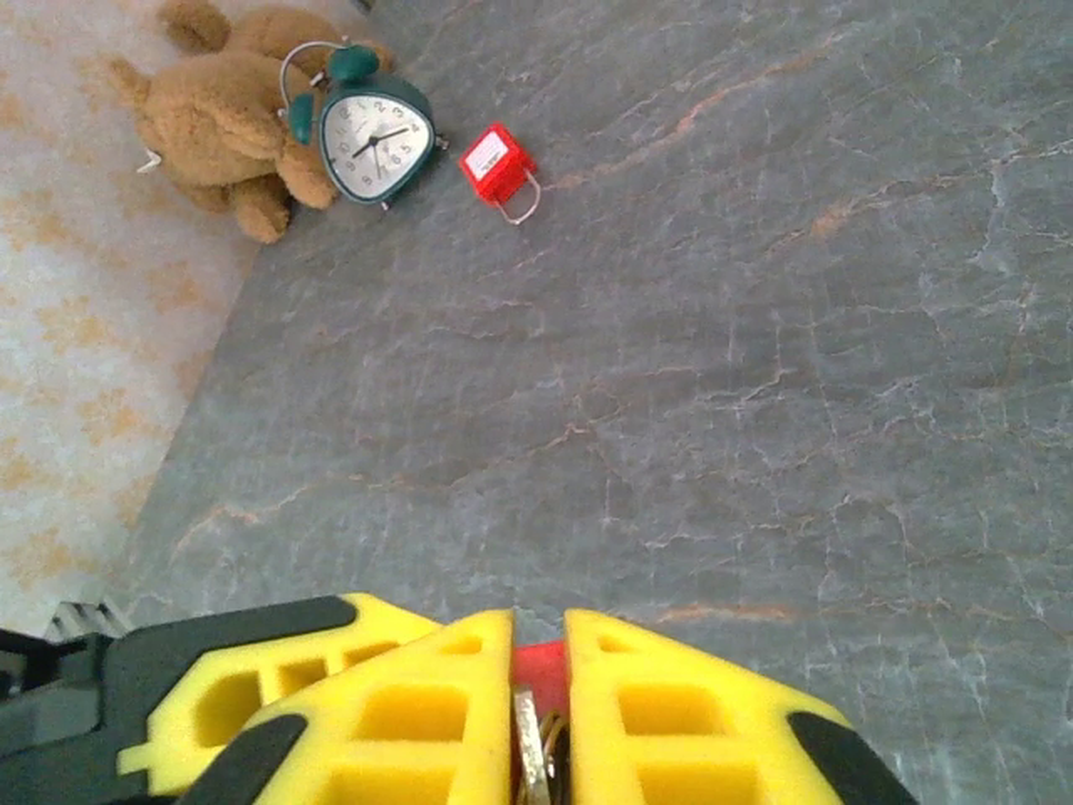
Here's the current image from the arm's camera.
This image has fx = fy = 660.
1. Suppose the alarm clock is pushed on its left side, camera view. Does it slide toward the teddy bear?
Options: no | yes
no
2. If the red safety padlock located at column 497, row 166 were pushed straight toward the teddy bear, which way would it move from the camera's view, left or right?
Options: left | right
left
